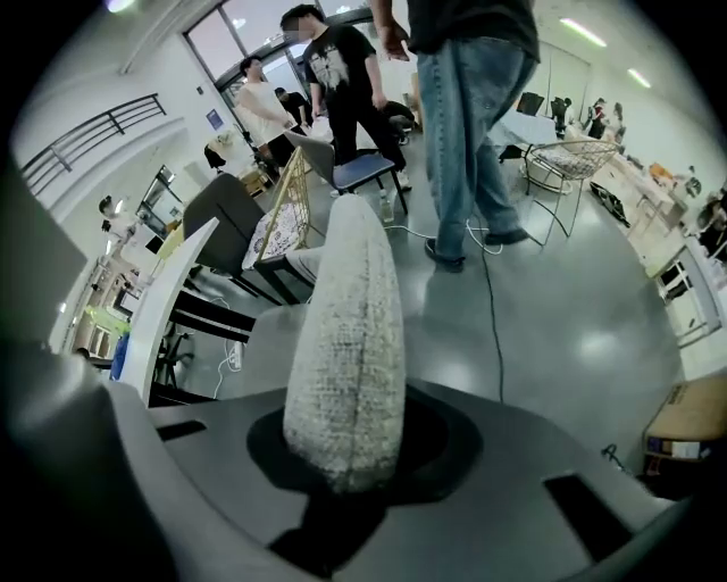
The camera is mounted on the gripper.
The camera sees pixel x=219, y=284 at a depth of 60.7in.
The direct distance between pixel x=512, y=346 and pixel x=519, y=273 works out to 16.7in.
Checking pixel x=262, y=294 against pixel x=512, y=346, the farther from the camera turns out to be pixel x=262, y=294.
